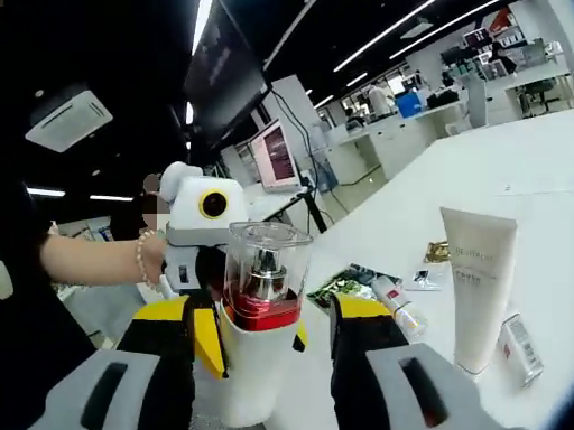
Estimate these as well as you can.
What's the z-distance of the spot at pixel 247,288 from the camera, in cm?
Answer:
11.6 cm
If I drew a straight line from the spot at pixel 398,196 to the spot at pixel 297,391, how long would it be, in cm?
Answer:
60.4 cm
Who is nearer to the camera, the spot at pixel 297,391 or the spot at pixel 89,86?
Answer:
The spot at pixel 297,391
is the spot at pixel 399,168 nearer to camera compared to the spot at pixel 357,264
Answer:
No
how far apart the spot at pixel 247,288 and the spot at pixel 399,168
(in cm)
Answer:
309.7 cm
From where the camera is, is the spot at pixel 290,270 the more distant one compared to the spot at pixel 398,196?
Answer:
No
